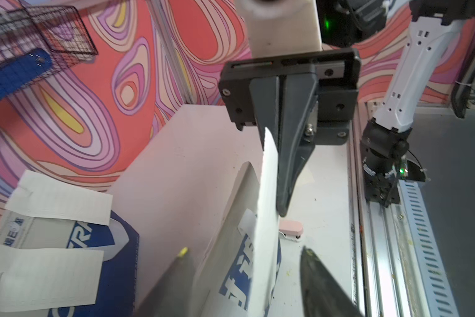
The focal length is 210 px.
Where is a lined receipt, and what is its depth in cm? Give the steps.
Pixel: (43, 197)
Edges: (56, 218), (66, 183)
Span in pixels = √((66 - 56)² + (218 - 183)²) = 36 px
True span ≈ 6.2 cm
Depth = focal length × true span / span in pixels = 210 × 6.2 / 36 = 36.2 cm
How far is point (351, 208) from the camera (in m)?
0.494
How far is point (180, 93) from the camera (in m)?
0.983
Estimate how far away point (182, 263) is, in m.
0.082
